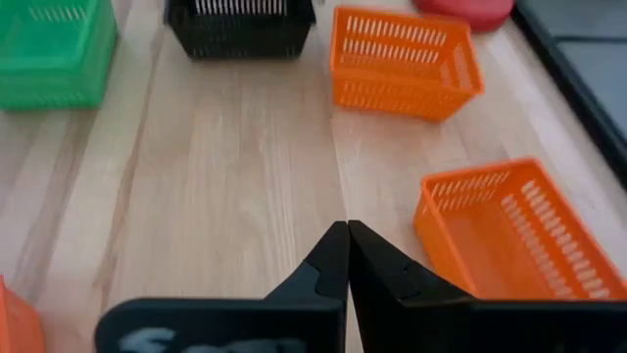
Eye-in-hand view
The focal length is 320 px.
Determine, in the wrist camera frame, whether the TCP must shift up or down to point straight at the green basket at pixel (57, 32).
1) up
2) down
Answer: 1)
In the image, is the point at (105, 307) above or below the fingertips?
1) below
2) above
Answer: 1)
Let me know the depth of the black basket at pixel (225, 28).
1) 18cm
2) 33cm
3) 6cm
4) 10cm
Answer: 2)
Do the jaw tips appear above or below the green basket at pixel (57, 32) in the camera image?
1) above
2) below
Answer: 2)
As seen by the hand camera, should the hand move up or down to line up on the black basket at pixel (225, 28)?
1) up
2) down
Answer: 1)
